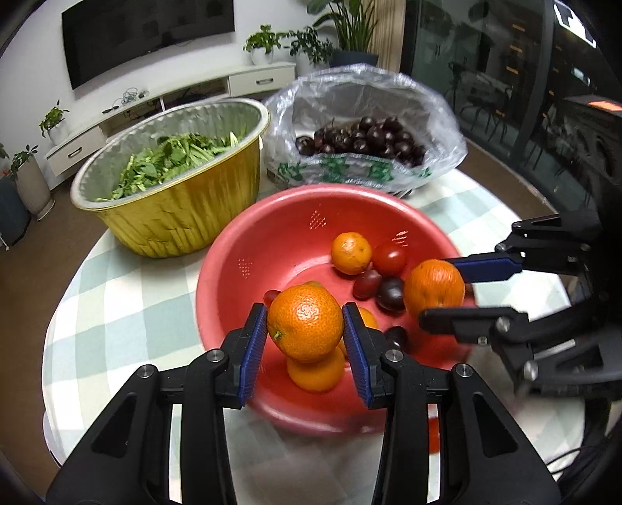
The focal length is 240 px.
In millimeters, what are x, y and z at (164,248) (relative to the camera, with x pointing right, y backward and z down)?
(-144, -220, -1)

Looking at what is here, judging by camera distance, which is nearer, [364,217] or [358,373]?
[358,373]

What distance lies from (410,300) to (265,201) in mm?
139

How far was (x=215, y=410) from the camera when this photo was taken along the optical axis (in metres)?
0.05

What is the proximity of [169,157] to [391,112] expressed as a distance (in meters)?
0.34

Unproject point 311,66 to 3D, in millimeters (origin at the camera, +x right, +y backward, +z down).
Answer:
(62, -1529, -1483)

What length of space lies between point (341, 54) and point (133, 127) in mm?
1968

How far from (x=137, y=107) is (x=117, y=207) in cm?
194.8

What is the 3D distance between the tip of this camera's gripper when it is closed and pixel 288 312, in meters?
0.03

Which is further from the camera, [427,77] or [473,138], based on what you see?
[427,77]

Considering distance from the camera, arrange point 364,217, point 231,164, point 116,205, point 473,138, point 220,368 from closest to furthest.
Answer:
1. point 220,368
2. point 116,205
3. point 231,164
4. point 364,217
5. point 473,138

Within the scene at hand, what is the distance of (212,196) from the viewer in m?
0.20

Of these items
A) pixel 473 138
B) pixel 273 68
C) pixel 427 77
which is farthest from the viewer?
pixel 427 77

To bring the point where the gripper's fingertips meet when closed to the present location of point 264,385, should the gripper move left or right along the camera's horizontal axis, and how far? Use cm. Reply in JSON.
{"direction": "left", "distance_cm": 2.1}

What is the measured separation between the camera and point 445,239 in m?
0.17

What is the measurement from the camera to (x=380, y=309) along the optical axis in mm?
198

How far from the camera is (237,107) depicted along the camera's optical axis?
27.8cm

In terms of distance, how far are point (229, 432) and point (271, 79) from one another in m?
1.98

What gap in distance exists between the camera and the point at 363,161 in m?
0.24

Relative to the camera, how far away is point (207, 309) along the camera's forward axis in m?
0.14

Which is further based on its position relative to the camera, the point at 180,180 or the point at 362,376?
the point at 180,180

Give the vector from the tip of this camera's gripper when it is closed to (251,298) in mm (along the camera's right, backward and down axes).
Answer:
(-42, -59, 5)

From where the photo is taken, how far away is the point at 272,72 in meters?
1.44

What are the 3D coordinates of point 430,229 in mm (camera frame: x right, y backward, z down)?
(108, -183, -17)

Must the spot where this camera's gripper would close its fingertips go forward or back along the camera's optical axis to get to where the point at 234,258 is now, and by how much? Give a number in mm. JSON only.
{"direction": "forward", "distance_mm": 49}

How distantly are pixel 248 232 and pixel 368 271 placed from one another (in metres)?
0.11

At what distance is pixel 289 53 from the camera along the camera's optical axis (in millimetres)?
1506
